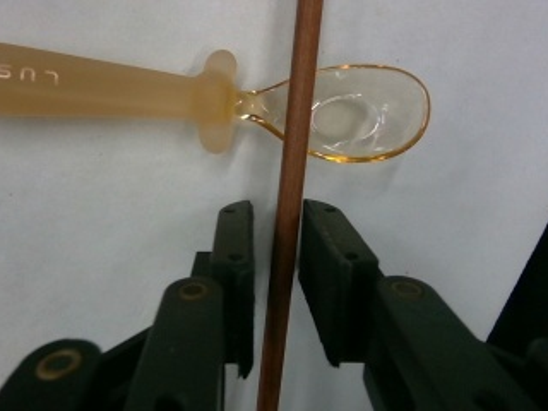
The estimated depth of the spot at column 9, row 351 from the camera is 100 millimetres.
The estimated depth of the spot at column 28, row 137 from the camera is 98 millimetres.
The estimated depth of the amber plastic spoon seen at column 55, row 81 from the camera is 89 millimetres.
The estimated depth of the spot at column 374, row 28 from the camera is 112 millimetres.
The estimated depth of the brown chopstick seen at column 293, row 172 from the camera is 86 millimetres.
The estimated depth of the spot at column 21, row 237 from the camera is 99 millimetres.
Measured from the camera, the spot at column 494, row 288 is 123 millimetres away.
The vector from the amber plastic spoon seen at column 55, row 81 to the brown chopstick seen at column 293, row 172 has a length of 64 millimetres.
